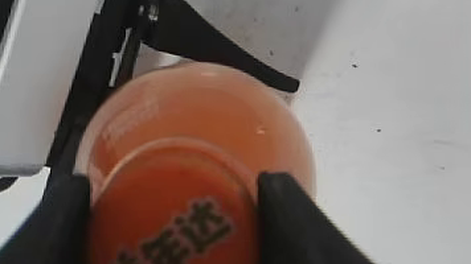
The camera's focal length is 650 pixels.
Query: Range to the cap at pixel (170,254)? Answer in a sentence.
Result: I'd say 10.7 cm.
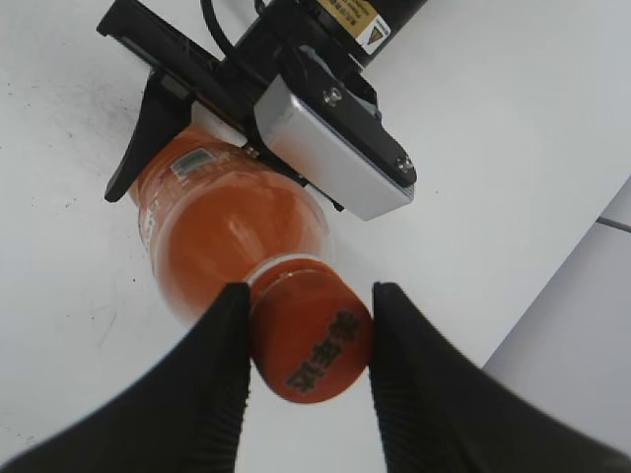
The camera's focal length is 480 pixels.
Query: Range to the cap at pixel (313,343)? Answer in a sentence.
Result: I'd say 10.6 cm.
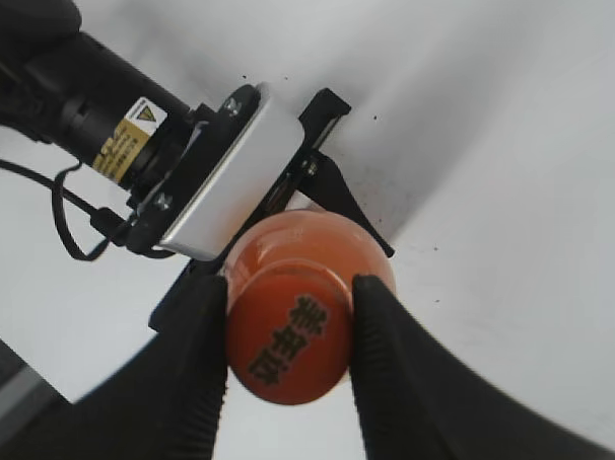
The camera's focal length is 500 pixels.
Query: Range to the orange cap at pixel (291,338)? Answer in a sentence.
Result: I'd say 10.4 cm.
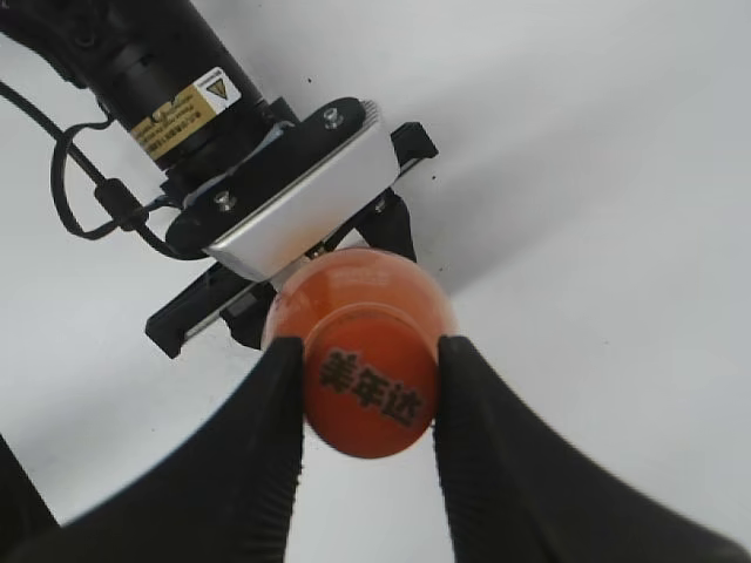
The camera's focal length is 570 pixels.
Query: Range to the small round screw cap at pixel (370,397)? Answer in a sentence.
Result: I'd say 11.2 cm.
